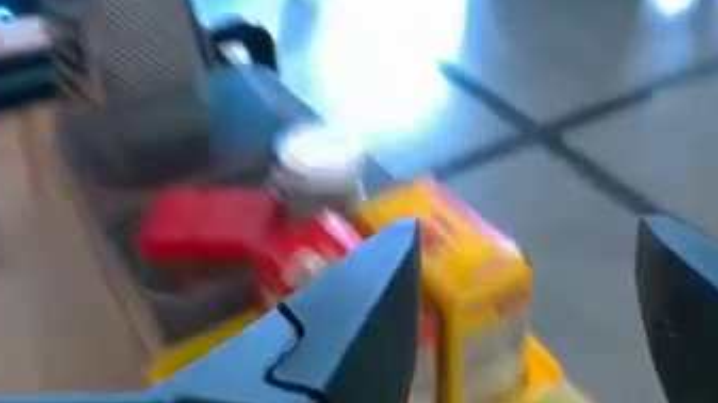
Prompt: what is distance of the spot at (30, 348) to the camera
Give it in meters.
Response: Roughly 0.416 m

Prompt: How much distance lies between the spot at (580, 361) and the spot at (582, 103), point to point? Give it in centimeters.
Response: Roughly 109.1 cm

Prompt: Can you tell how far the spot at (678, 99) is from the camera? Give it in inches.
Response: Roughly 88.0 in

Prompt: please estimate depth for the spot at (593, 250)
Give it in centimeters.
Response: Roughly 166.7 cm

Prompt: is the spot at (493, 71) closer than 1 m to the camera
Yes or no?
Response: No

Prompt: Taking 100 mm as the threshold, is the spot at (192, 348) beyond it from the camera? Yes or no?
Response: Yes

